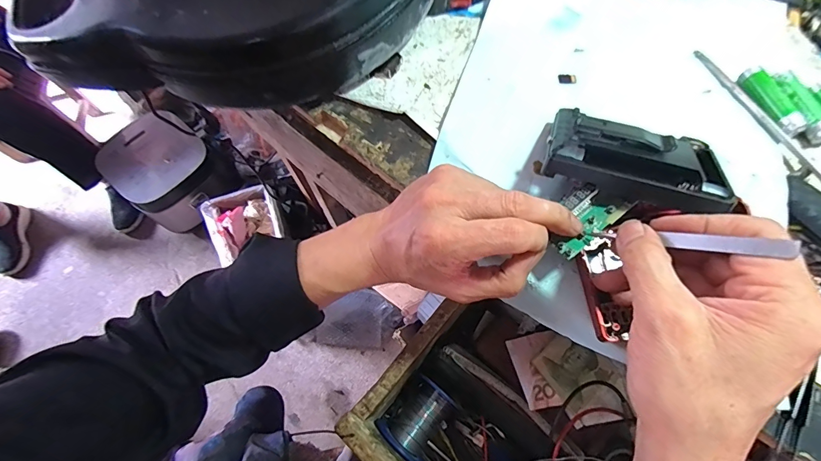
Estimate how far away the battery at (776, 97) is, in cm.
32.2
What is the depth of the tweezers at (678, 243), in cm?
22.3
